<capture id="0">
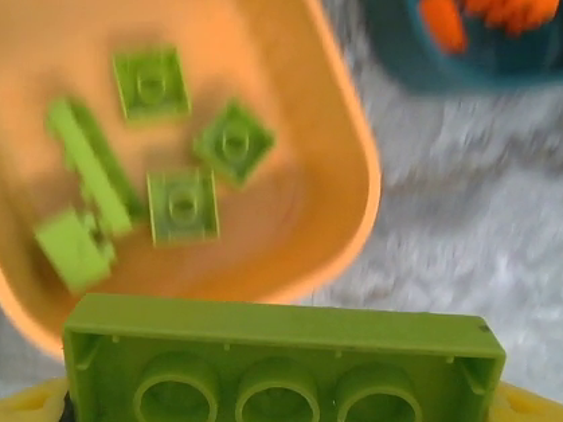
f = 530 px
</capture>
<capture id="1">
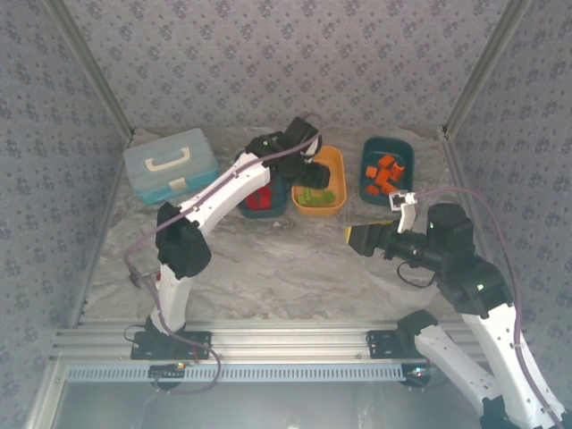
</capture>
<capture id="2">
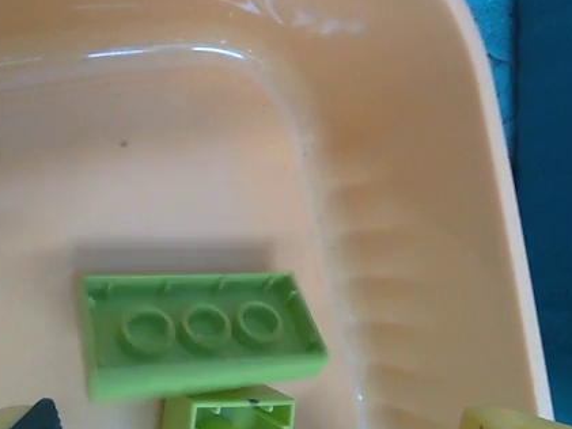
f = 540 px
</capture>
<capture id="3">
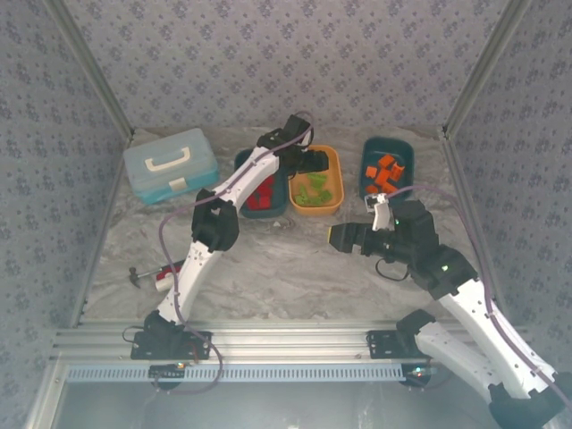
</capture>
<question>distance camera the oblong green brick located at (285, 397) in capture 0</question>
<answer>The depth is 0.086 metres.</answer>
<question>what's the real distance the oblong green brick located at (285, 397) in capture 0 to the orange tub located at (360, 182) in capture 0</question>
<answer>Looks like 0.162 metres.</answer>
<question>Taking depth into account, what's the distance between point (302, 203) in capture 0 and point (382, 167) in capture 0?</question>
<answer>It's about 0.061 metres.</answer>
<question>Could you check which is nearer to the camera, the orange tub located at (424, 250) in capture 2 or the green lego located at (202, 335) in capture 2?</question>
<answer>The closer one is the green lego.</answer>
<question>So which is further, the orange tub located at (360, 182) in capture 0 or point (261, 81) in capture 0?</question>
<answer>Point (261, 81) in capture 0, it's more distant.</answer>
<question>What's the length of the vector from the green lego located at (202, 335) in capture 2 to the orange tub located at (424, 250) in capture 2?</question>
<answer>Roughly 0.073 metres.</answer>
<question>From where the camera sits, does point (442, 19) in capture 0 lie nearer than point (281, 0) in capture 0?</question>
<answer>no</answer>
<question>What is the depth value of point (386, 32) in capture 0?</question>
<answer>Maybe 0.278 metres.</answer>
